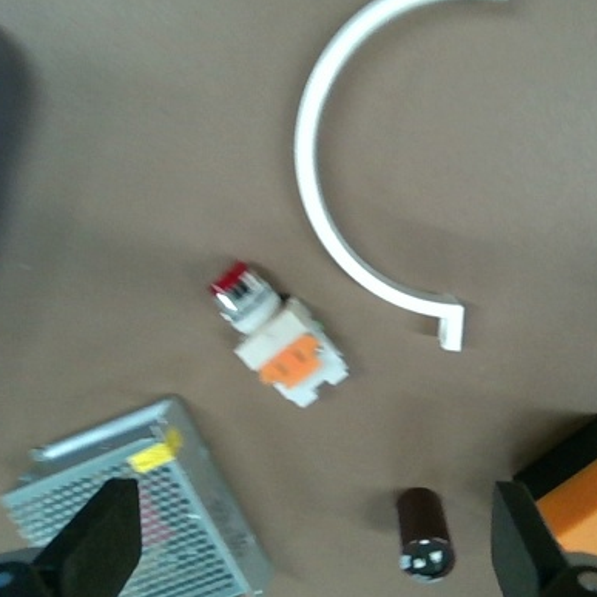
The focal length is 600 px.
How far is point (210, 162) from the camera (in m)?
0.310
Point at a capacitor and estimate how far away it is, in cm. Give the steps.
Position in the image: (424, 534)
Edge pixels: (421, 488), (429, 581)
Apparent size = sqrt((429 - 421)^2 + (581 - 488)^2) = 93 px
Actual size ≈ 5.1 cm
Depth = focal length * actual size / apparent size = 600 * 5.1 / 93 = 32.9 cm
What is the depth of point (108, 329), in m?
0.333
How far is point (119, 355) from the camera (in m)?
0.338
